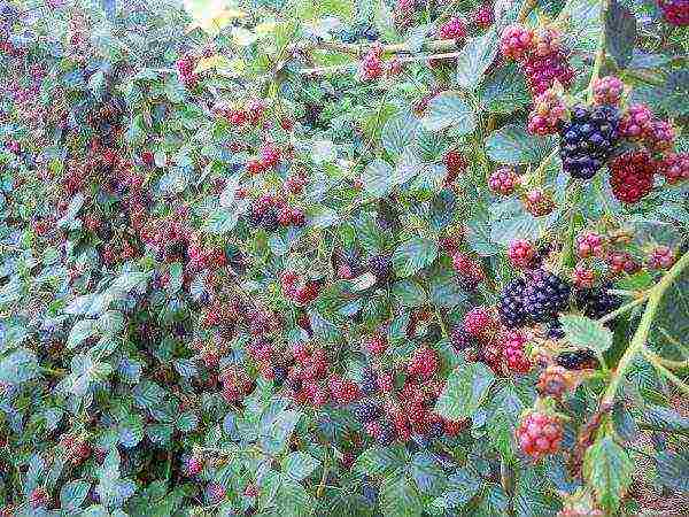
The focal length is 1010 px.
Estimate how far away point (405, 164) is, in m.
0.489
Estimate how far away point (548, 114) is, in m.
0.339
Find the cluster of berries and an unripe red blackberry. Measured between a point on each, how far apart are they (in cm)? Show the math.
Cluster of berries: pixel (537, 56), depth: about 36.8 cm
Unripe red blackberry: pixel (632, 176), depth: about 34.1 cm
Gap across the image: about 5.3 cm
Depth gap = 36.8 - 34.1 = 2.7 cm
Straight-line distance = sqrt(gap across the image^2 + depth gap^2) = sqrt(5.3^2 + 2.7^2) = 5.9 cm
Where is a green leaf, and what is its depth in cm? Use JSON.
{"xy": [608, 471], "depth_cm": 28.8}
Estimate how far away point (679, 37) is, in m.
0.473
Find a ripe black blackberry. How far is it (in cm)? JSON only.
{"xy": [588, 139], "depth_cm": 32.7}
